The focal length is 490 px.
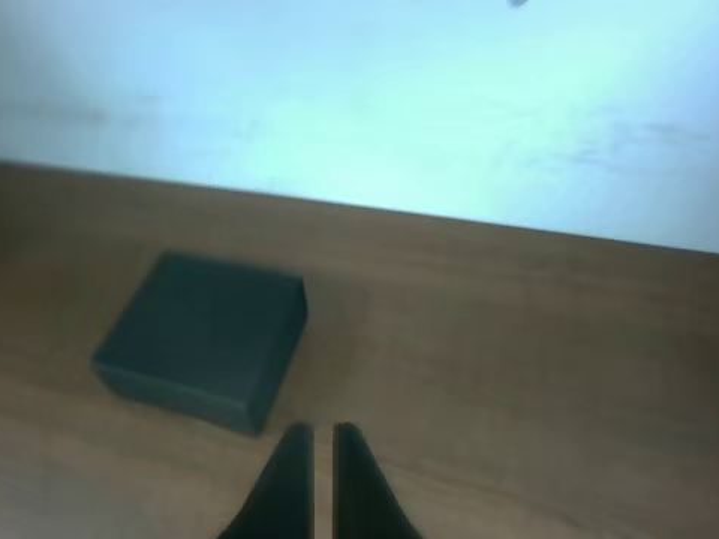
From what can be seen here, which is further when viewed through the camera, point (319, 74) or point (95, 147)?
point (95, 147)

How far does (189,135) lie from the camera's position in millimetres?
789

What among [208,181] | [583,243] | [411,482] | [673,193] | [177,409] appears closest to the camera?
[411,482]

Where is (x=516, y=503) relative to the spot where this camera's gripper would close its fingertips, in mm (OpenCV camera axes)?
(170, 210, 423)

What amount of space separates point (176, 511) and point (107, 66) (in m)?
0.645

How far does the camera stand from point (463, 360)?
2.062 ft

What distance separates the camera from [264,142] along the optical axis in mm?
768

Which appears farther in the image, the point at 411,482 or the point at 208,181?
the point at 208,181

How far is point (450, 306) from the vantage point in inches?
26.92

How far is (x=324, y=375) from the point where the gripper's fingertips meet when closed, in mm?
535

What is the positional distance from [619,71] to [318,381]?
0.507 meters

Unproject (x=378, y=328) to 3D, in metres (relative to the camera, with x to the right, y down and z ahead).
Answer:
(0.024, 0.080, 0.664)

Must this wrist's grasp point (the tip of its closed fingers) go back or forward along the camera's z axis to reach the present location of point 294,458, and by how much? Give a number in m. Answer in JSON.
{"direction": "back", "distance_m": 0.018}

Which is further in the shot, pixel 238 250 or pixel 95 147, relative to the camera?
pixel 95 147

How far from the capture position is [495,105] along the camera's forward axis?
63.7 cm

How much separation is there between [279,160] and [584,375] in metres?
0.538

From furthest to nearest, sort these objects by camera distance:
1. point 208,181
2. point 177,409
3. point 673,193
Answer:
point 208,181 → point 673,193 → point 177,409

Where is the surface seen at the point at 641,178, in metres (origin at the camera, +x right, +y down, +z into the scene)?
(0.372, -0.120, 0.669)

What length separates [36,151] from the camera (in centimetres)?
90.9

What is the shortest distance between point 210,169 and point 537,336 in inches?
23.20

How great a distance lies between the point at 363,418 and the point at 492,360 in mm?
181

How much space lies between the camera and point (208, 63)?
0.681m

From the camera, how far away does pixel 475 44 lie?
1.915ft

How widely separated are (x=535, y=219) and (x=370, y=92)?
0.317 metres

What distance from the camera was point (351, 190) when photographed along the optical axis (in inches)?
31.55

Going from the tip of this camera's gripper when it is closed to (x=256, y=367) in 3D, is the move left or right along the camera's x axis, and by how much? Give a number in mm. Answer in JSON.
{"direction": "left", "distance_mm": 106}

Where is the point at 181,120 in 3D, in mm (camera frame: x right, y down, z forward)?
(-290, -243, 770)
